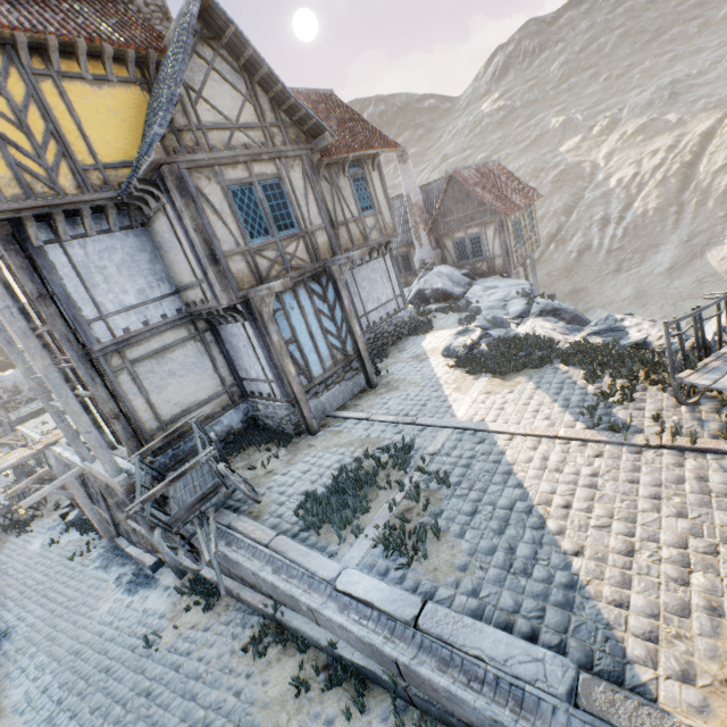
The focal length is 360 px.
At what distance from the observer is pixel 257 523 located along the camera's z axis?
6934mm

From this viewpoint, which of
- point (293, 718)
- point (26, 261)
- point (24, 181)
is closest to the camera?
point (293, 718)

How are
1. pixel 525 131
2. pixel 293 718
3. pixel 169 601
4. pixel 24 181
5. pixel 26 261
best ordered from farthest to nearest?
pixel 525 131
pixel 169 601
pixel 26 261
pixel 24 181
pixel 293 718

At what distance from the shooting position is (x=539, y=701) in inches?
133

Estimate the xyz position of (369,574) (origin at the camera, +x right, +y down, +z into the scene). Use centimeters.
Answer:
(9, 307, 530)

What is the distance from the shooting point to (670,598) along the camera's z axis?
3.86 meters

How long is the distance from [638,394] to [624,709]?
18.4 feet

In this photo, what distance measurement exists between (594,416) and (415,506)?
12.6 ft

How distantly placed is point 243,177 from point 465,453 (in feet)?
26.3

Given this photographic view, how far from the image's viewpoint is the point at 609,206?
41875mm

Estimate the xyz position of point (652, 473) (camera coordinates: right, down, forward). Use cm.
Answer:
(426, 161, 535)

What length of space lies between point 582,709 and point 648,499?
9.54 ft

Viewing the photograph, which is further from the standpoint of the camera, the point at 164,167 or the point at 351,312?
the point at 351,312

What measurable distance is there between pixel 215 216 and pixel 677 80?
256 feet

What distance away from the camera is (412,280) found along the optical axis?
81.1 feet

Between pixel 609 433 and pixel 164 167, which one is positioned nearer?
pixel 609 433

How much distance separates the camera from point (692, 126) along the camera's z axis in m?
44.6

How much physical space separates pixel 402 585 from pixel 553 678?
1.98 m

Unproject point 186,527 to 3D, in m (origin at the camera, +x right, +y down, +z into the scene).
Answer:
(-3.72, 3.46, 7.66)

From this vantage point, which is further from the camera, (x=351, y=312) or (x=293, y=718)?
(x=351, y=312)

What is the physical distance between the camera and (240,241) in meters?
8.62

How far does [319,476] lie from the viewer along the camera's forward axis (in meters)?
7.98

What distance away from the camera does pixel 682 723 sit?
2920mm
